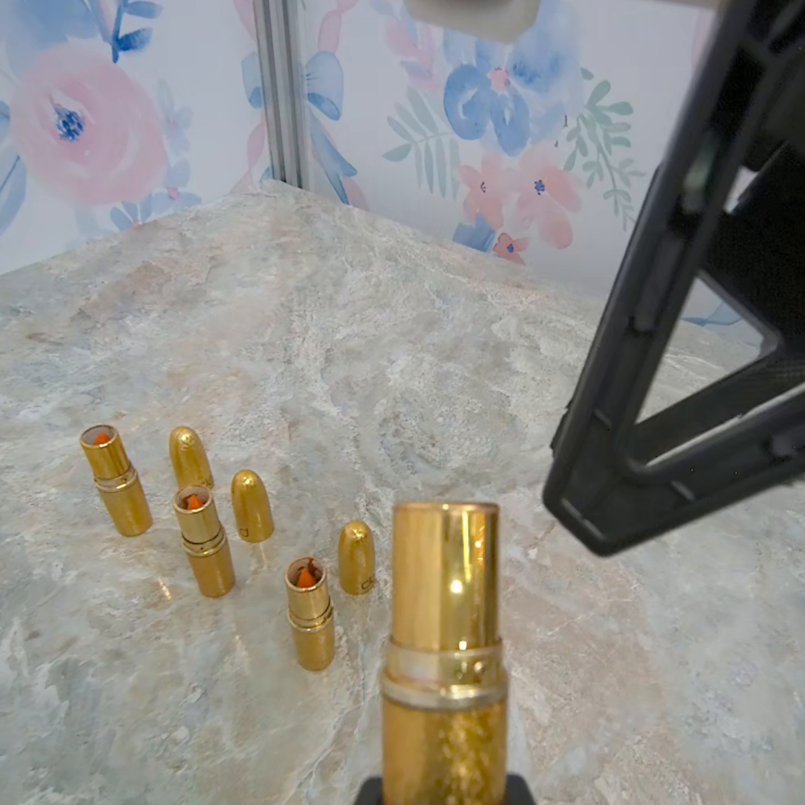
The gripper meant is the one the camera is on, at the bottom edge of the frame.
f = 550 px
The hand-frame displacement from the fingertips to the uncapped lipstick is 0mm left, 26mm up and 13mm back.
